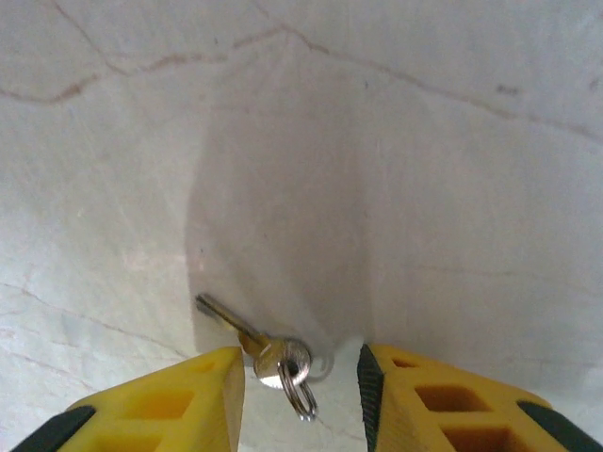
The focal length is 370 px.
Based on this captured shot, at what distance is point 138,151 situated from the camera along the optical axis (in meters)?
0.08

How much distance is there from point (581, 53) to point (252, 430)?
117mm

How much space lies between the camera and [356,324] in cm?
8.9

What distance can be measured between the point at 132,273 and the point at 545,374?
10.3cm

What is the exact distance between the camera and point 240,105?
74 millimetres

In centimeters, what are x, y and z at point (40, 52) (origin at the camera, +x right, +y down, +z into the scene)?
(-5.2, -3.6, 7.5)

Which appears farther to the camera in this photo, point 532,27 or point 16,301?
point 16,301

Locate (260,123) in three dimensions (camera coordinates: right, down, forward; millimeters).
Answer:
(-7, -21, 75)

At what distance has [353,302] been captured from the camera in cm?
8.7

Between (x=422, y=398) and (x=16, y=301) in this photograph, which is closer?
(x=422, y=398)

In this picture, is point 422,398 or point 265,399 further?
point 265,399

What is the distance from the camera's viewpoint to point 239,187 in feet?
0.26

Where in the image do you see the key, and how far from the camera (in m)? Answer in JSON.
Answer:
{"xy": [264, 357], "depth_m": 0.092}

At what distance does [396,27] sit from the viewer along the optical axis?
66 millimetres

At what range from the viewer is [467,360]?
89 millimetres

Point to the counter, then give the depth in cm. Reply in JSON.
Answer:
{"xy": [424, 142], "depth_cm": 7.2}

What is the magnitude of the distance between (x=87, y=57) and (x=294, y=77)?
4.2 cm

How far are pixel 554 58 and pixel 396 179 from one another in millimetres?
34

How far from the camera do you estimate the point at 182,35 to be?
2.77 inches
